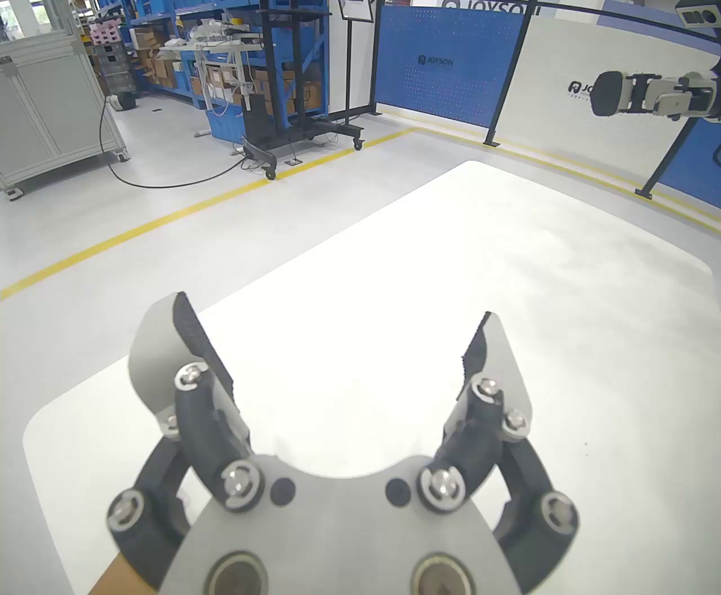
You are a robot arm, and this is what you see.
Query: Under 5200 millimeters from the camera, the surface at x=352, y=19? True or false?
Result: True
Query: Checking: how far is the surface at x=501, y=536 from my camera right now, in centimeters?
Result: That's 6.4 centimeters.
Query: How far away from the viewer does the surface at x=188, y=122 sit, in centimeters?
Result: Close to 299.3 centimeters.
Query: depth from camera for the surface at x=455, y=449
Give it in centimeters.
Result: About 6.7 centimeters.
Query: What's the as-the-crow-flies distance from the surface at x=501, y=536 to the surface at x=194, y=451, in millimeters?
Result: My estimate is 79 millimeters.
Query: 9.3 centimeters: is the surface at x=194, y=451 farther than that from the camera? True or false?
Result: False
